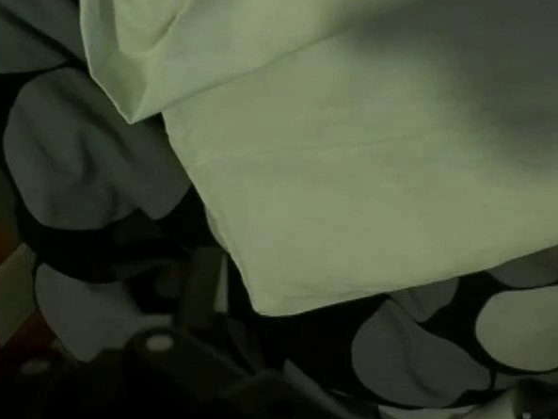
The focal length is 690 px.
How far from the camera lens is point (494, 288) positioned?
423 mm

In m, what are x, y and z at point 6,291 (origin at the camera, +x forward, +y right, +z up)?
(0.630, -0.249, -0.075)

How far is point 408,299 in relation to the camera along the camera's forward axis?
45.6cm

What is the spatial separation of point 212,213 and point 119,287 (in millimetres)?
97

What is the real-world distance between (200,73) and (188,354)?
0.934 feet

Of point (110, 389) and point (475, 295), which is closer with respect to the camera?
point (110, 389)

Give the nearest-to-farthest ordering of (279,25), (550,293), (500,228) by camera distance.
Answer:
(279,25) < (500,228) < (550,293)

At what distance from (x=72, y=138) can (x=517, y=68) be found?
10.03 inches

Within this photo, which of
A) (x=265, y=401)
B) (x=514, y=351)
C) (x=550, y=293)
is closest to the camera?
(x=265, y=401)

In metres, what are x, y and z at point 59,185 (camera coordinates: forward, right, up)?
(0.422, -0.134, 0.014)

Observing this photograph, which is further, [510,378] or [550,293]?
[510,378]

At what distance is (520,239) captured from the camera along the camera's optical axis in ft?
1.232

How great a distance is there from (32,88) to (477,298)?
11.78 inches

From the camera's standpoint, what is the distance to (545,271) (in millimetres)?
403

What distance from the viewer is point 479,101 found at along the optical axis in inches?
13.68

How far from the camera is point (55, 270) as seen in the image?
45.2 cm

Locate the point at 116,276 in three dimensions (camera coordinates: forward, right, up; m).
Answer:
(0.449, -0.106, -0.043)

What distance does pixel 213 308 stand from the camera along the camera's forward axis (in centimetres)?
12.9

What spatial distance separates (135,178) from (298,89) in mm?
129

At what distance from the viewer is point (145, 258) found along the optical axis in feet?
1.495

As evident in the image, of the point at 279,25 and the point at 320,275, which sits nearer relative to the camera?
the point at 279,25

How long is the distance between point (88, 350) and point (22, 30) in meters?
0.227

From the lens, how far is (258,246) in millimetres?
436
